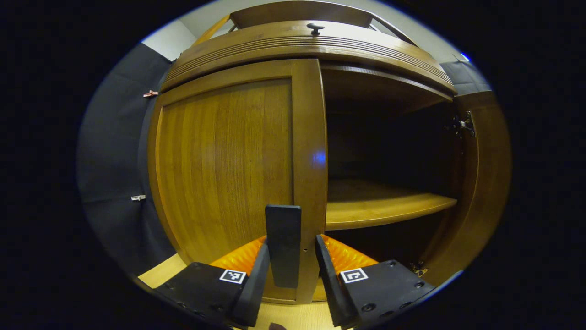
<question>depth of point (296, 184)
[inches]</question>
<answer>5.9</answer>
<question>What's the distance from my viewpoint to point (358, 98), in inches?</question>
<answer>10.8</answer>
<question>Compared with point (377, 142), is point (307, 220) farther from the camera?</question>
<answer>nope</answer>
<question>Point (198, 256) is how far from the camera, in inches?</question>
<answer>7.0</answer>
